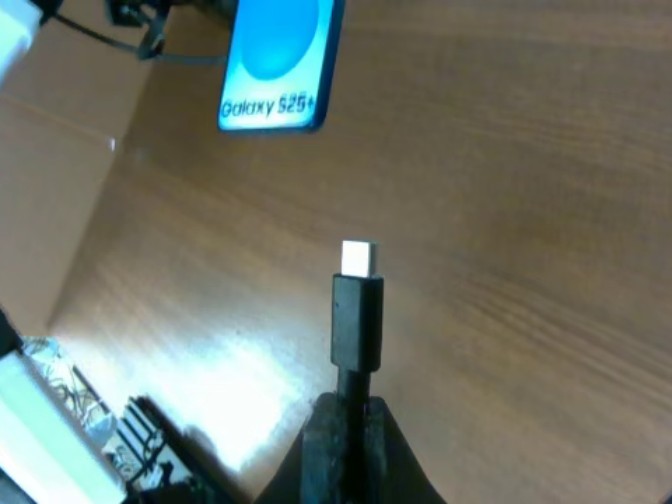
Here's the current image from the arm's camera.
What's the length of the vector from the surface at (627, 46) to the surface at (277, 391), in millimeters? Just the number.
496
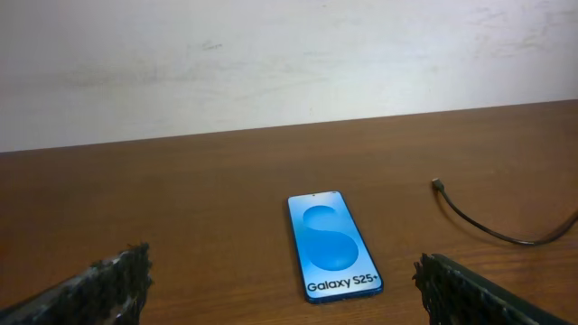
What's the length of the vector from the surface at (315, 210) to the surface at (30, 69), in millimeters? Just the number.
574
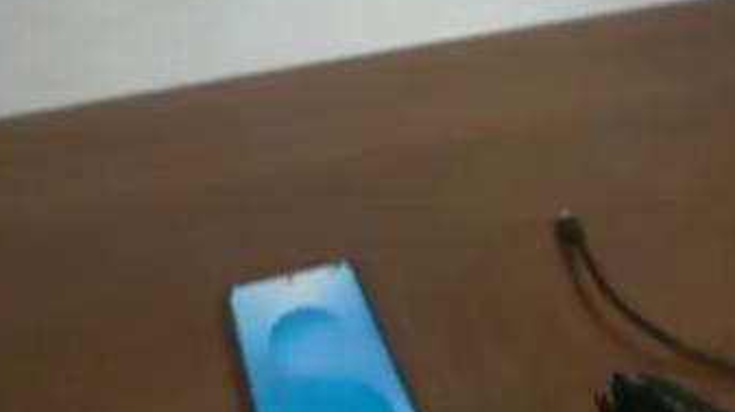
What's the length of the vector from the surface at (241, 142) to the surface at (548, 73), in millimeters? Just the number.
272
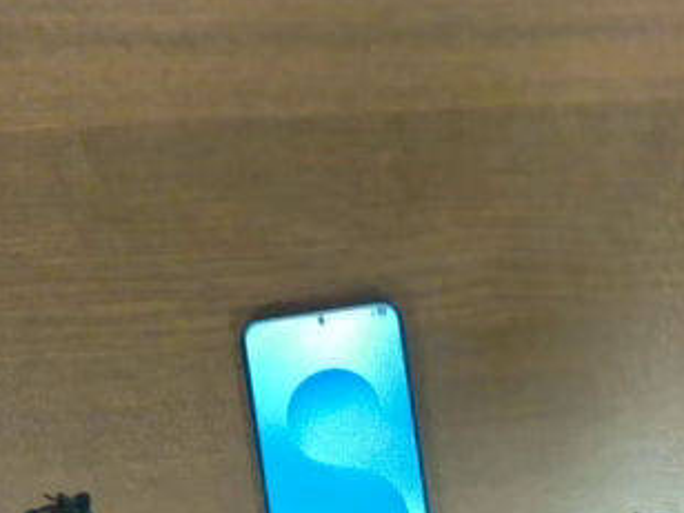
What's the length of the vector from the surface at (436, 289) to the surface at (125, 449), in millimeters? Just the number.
164
